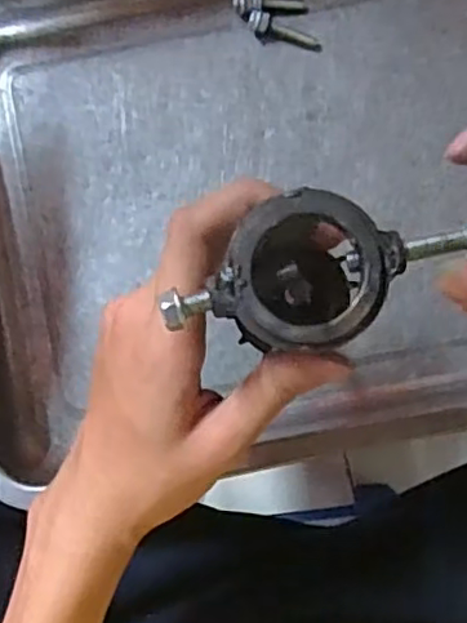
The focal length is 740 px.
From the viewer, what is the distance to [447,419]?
14.45 inches

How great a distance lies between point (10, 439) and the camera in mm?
390

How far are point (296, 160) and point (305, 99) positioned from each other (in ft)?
0.116

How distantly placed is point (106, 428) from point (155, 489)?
1.18 inches

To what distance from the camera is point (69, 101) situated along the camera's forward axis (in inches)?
17.11

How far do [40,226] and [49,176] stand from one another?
3.0 centimetres

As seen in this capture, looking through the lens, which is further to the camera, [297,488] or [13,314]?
[297,488]

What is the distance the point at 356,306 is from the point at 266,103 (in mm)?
243

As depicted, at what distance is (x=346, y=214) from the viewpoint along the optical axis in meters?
0.227

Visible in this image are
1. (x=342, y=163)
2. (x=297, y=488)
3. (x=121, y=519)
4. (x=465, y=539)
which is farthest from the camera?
(x=297, y=488)

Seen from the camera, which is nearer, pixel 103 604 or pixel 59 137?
pixel 103 604

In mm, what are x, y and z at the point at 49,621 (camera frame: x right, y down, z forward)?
(-74, 124, 287)

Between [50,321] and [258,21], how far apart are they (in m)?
0.208

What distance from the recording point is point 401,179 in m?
0.431

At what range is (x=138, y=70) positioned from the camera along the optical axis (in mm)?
439

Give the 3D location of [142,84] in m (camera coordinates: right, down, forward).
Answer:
(-0.053, -0.130, 0.438)

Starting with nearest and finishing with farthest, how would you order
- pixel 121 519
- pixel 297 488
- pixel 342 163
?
1. pixel 121 519
2. pixel 342 163
3. pixel 297 488

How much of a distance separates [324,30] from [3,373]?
265mm

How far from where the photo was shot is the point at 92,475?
28.7cm

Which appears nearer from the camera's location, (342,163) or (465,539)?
(465,539)

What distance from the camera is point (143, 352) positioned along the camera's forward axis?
260 mm

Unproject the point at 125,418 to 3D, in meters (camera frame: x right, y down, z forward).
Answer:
(-0.040, 0.040, 0.270)

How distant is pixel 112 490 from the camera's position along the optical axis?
0.282 metres
